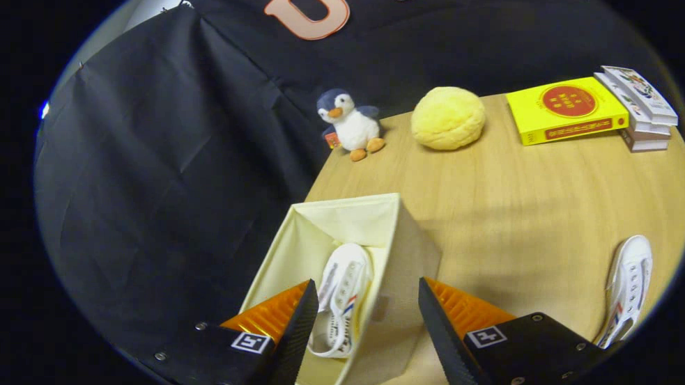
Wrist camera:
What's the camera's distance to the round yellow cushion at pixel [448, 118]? 377 millimetres
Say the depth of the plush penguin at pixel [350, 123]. 559 millimetres
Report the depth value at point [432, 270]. 286 millimetres
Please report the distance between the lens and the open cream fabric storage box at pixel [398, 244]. 212 millimetres
